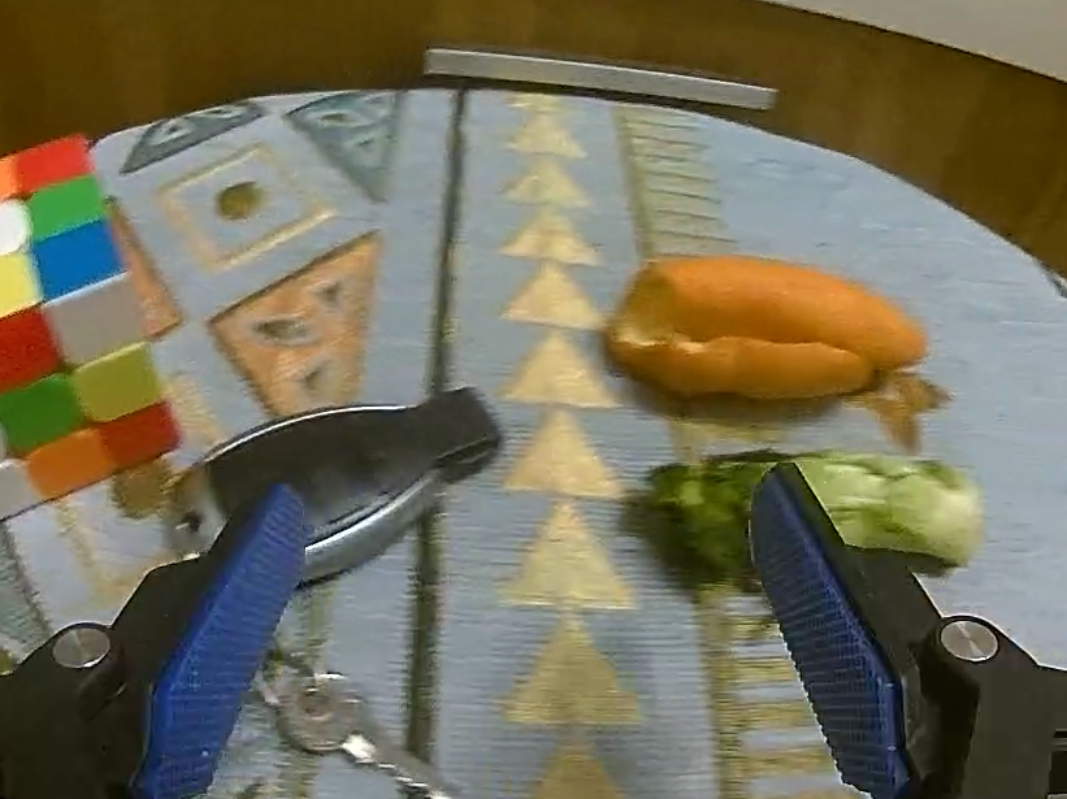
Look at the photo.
Where would the black-and-silver car key at x=350, y=477 land, top or bottom, once the image is given a quarter-turn counterclockwise?
A: top
B: bottom
Answer:
B
Suppose a bug flipped the camera feed horizontally. Would the green vegetable scrap at x=870, y=522 then show up to the right or left of the black-and-silver car key at x=350, y=477?
A: left
B: right
Answer:
A
Measuring in pixels up from the bottom edge of the photo, is the black-and-silver car key at x=350, y=477 at a greater height than the orange peel at x=760, y=329?
A: no
B: yes
Answer:
A
